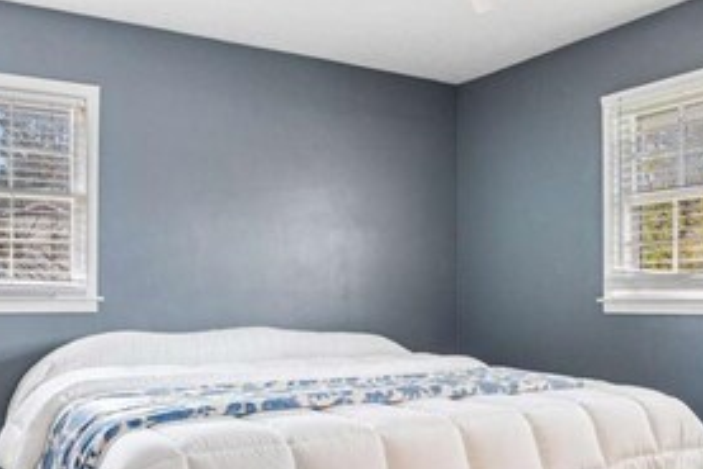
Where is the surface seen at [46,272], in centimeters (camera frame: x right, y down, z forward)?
(-147, 20, 377)

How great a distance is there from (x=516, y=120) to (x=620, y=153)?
0.84m

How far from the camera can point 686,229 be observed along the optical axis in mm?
3619

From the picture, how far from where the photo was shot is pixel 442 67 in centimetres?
480

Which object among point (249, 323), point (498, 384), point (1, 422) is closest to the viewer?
point (498, 384)

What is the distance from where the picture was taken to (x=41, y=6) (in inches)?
151

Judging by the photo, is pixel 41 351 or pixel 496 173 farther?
pixel 496 173

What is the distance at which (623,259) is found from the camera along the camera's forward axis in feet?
12.8

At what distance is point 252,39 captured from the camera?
169 inches

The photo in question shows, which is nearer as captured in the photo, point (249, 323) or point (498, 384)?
point (498, 384)

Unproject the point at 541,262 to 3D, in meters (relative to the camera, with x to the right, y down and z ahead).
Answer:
(1.08, 0.17, 4.37)

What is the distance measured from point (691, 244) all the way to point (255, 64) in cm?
248

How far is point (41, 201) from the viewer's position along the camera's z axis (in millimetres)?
3780

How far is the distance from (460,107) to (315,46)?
46.5 inches

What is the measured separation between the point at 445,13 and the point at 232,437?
2654 mm

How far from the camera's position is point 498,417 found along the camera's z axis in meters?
2.35

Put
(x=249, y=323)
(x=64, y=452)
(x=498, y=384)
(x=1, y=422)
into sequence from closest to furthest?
(x=64, y=452), (x=498, y=384), (x=1, y=422), (x=249, y=323)

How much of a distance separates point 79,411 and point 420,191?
9.64 ft

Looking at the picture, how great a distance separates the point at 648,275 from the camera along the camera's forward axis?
377cm

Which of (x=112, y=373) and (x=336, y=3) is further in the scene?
(x=336, y=3)

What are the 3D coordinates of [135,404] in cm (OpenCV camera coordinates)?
(-67, 53, 238)

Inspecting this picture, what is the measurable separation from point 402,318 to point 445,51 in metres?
1.60

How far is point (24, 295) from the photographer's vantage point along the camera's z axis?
3667 millimetres
